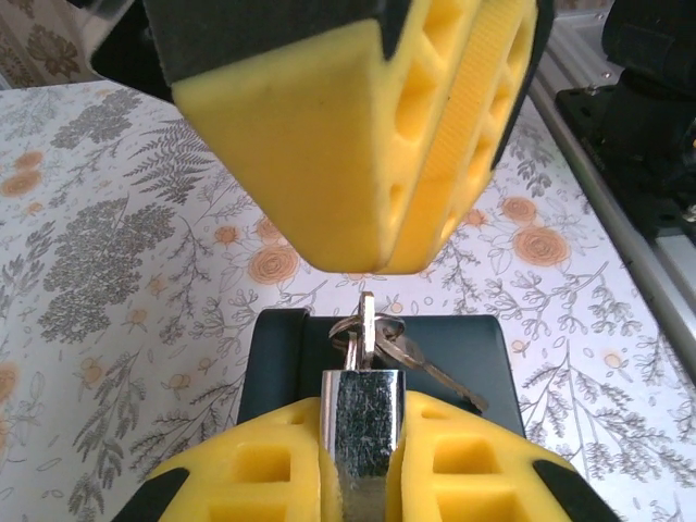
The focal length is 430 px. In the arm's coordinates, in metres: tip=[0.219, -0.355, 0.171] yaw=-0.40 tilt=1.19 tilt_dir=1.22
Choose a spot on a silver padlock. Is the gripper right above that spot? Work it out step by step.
Silver padlock: pixel (362, 435)
Where the gripper would land: (359, 416)
Gap right in the picture ≈ 0.003 m
Gap up in the picture ≈ -0.012 m
Picture right, in the arm's axes = (cos(yaw), sin(yaw)) = (cos(-0.40), sin(-0.40)) = (0.921, -0.389)
Picture up, in the arm's axes = (-sin(yaw), cos(yaw)) = (0.389, 0.921)
Move = gap right * picture right + gap up * picture up = 0.003 * (0.921, -0.389) + (-0.012) * (0.389, 0.921) = (-0.002, -0.012) m
Goal = tip + move = (0.219, -0.355) + (-0.002, -0.012) = (0.217, -0.367) m
Length of the move = sqrt((-0.002)^2 + (-0.012)^2) = 0.012 m
Lined up (within 0.02 m)? 0.012 < 0.02, so yes
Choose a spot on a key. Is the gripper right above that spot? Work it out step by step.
Key: pixel (368, 318)
Where the gripper would land: (359, 416)
Gap right in the picture ≈ 0.004 m
Gap up in the picture ≈ 0.014 m
Picture right, in the arm's axes = (cos(yaw), sin(yaw)) = (cos(-0.40), sin(-0.40)) = (0.921, -0.389)
Picture up, in the arm's axes = (-sin(yaw), cos(yaw)) = (0.389, 0.921)
Move = gap right * picture right + gap up * picture up = 0.004 * (0.921, -0.389) + 0.014 * (0.389, 0.921) = (0.009, 0.011) m
Goal = tip + move = (0.219, -0.355) + (0.009, 0.011) = (0.228, -0.344) m
Length of the move = sqrt(0.009^2 + 0.011^2) = 0.014 m
Lined up (within 0.02 m)? 0.014 < 0.02, so yes
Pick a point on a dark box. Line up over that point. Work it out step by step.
Dark box: pixel (457, 343)
Where the gripper would land: (359, 416)
Gap right in the picture ≈ 0.027 m
Gap up in the picture ≈ 0.028 m
Picture right, in the arm's axes = (cos(yaw), sin(yaw)) = (cos(-0.40), sin(-0.40)) = (0.921, -0.389)
Picture up, in the arm's axes = (-sin(yaw), cos(yaw)) = (0.389, 0.921)
Move = gap right * picture right + gap up * picture up = 0.027 * (0.921, -0.389) + 0.028 * (0.389, 0.921) = (0.036, 0.015) m
Goal = tip + move = (0.219, -0.355) + (0.036, 0.015) = (0.255, -0.340) m
Length of the move = sqrt(0.036^2 + 0.015^2) = 0.039 m
Lined up before moving (within 0.02 m)? 0.039 >= 0.02, so no
